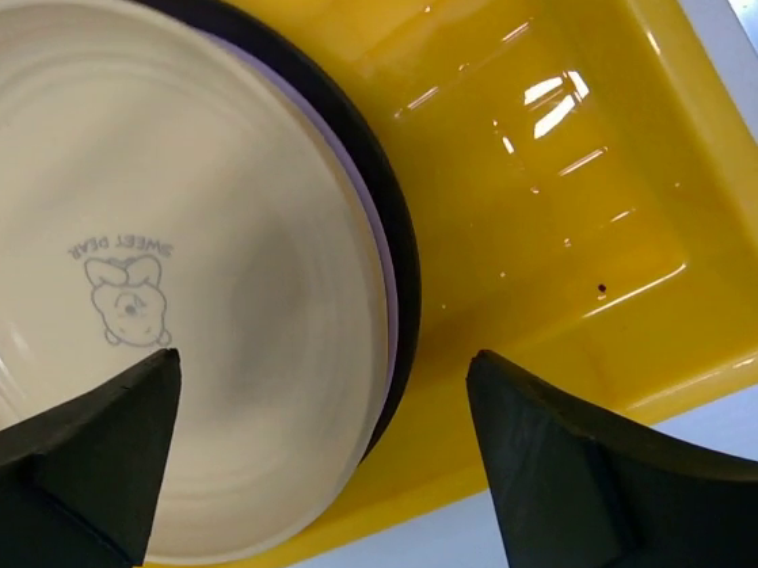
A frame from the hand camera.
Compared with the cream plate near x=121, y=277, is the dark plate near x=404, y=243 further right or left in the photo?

right

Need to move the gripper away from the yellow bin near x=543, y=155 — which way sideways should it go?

left

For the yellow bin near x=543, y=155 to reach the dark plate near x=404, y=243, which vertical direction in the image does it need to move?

down

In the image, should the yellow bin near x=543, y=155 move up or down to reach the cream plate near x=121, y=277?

down

